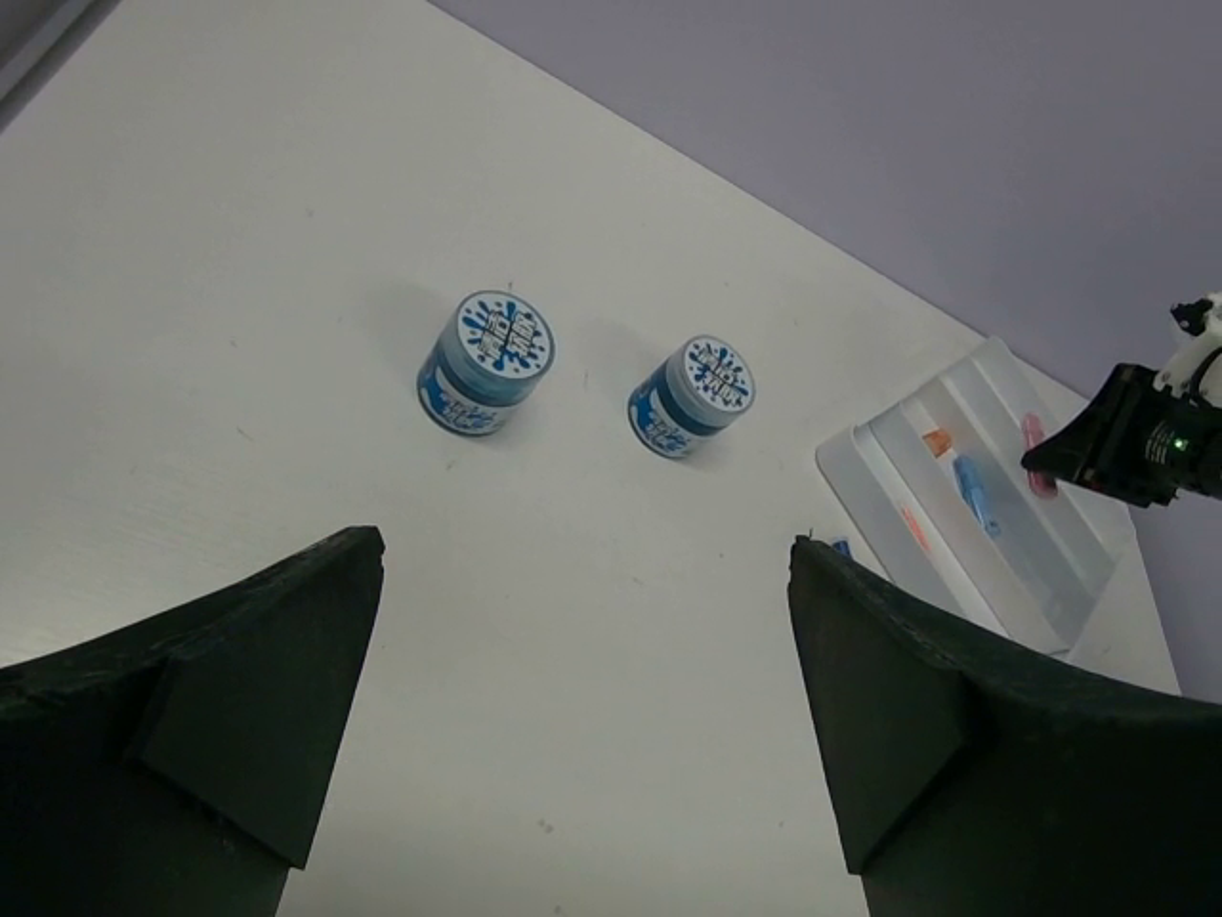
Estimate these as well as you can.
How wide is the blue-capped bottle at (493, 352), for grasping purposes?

2.3 inches

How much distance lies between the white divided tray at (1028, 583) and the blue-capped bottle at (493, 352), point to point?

22.7 inches

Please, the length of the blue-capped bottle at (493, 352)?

3.6 inches

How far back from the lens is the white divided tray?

28.1 inches

